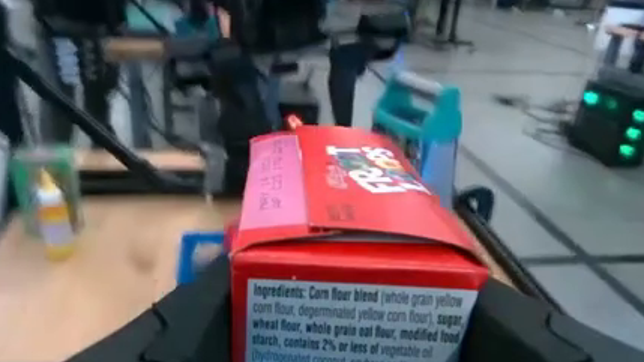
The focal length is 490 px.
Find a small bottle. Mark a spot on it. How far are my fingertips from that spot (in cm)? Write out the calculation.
Where the fingertips would meet: pixel (340, 270), depth ≈ 10.9 cm
Small bottle: pixel (57, 232), depth ≈ 63.7 cm
Ahead = object depth - fingertip depth = 63.7 - 10.9 = 52.8 cm
Right of the fingertips ≈ -31.8 cm
Down from the fingertips ≈ 4.0 cm
Straight-line distance = √(ahead² + right² + down²) = √(52.8² + (-31.8)² + 4.0²) = 61.8 cm
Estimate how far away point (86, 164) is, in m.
0.882
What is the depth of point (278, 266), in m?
0.079
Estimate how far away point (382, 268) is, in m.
0.079
